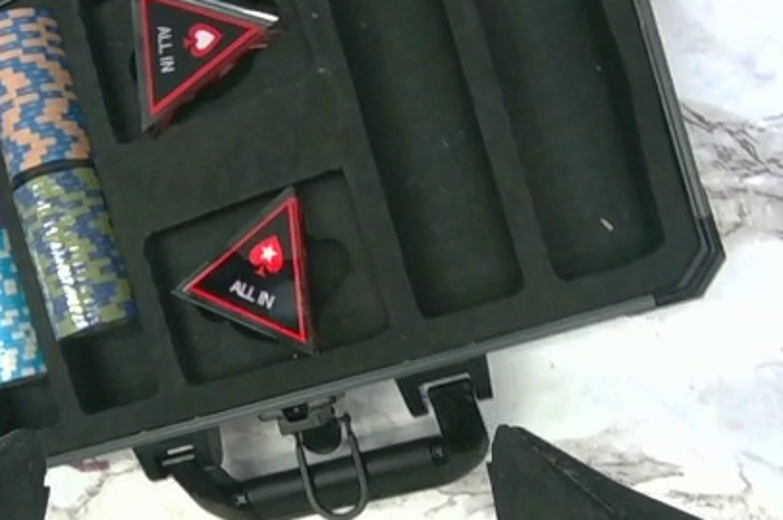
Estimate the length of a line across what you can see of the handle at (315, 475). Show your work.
True span ≈ 13.5 cm
Opposite edges: (205, 509), (482, 425)
Apparent span = √((482 - 205)² + (509 - 425)²) = 289 px
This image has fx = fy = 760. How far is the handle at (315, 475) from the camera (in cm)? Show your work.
Depth = focal length × true span / apparent span = 760 × 13.5 / 289 = 35.5 cm
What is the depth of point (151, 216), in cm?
31.9
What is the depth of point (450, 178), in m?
0.307
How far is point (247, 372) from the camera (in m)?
0.318
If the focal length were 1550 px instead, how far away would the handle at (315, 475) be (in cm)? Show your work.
Depth = focal length × true span / apparent span = 1550 × 13.5 / 289 = 72.4 cm
